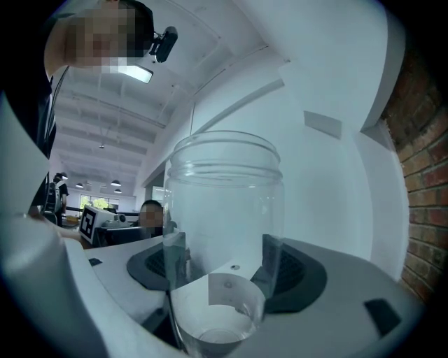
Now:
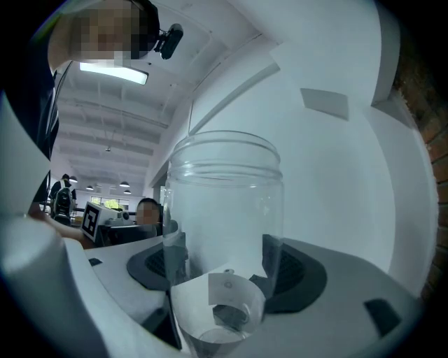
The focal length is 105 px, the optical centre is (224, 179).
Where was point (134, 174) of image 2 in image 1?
[126, 173]
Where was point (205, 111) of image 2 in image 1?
[209, 116]
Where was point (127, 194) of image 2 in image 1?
[118, 193]
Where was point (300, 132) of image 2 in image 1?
[299, 146]
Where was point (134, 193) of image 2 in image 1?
[124, 192]
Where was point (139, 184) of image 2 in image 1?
[130, 183]
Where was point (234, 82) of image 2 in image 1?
[239, 91]
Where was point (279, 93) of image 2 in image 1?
[282, 108]
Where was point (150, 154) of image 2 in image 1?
[143, 153]
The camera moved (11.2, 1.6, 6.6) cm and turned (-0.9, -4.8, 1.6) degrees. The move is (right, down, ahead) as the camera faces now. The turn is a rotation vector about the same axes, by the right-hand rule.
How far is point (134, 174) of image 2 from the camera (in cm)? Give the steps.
Match in image 1: (126, 173)
Lens distortion: too large to triangulate
Depth ≈ 558.3 cm
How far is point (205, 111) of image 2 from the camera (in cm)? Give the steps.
Match in image 1: (209, 116)
Lens distortion: too large to triangulate
Depth ≈ 108.8 cm
